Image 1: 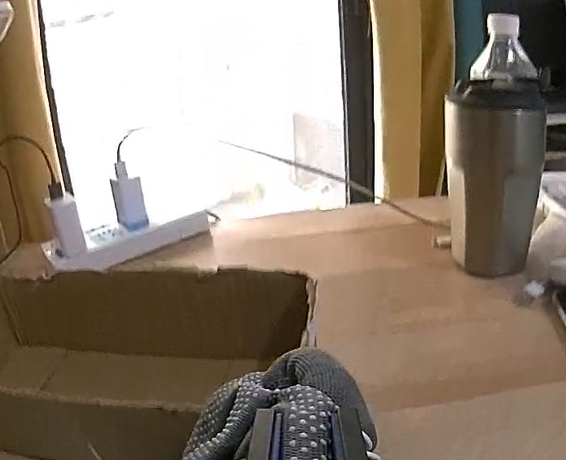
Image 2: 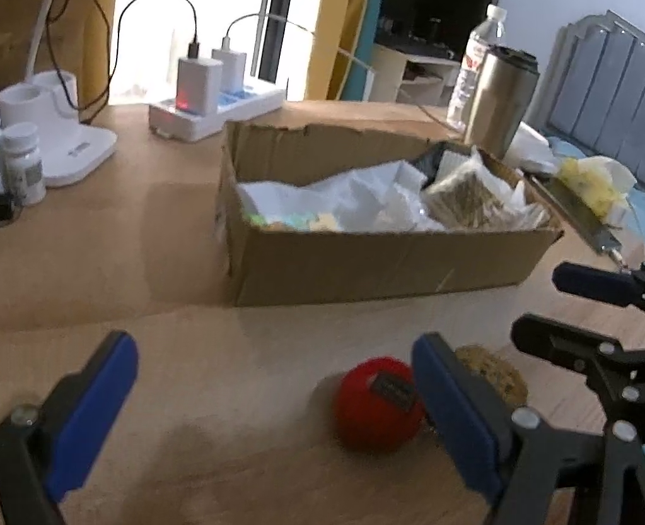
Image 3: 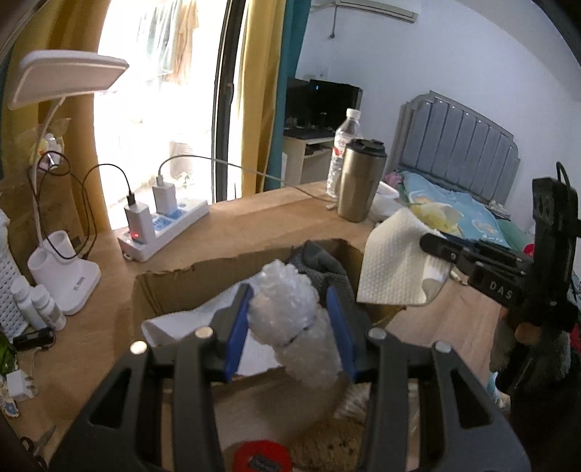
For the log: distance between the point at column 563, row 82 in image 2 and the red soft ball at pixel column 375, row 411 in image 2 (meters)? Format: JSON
{"estimate_m": 2.322}
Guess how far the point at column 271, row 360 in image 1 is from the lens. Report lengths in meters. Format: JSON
{"estimate_m": 0.339}
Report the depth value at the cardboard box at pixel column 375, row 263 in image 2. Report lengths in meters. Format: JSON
{"estimate_m": 0.227}
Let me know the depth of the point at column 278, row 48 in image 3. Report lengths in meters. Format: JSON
{"estimate_m": 0.781}
